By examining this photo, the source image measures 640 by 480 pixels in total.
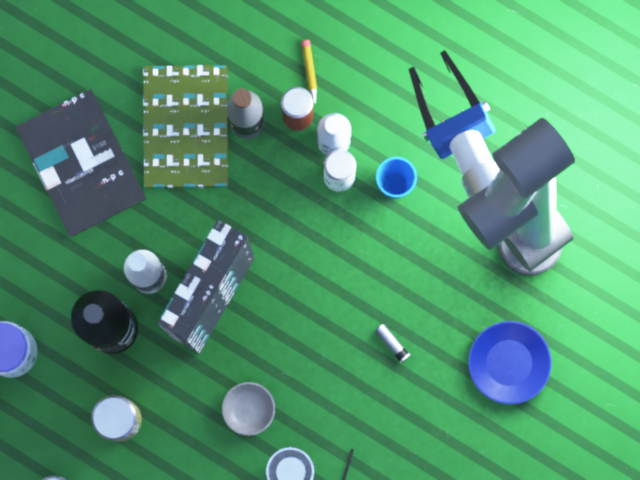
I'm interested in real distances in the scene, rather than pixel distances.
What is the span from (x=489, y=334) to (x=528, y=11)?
0.571m

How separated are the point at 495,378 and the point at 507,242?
0.819ft

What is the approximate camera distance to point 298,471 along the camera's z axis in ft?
11.630

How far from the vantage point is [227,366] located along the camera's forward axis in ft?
11.712

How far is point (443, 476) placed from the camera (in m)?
3.548

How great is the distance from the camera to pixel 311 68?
3616 millimetres

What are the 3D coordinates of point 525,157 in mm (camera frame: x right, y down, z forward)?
(297, -119, 3012)

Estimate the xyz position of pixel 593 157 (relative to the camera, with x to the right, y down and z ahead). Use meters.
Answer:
(0.473, -0.143, 3.611)

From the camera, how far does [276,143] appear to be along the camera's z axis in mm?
3615

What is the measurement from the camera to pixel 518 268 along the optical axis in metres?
3.554

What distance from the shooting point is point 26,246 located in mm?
3594

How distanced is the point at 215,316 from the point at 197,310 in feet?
0.743

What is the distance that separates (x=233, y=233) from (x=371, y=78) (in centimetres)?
50.3

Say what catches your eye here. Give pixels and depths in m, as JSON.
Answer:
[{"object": "bottle", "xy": [145, 271], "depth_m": 3.396}, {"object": "battery", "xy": [392, 343], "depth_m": 3.553}]

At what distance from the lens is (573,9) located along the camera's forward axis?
11.949ft
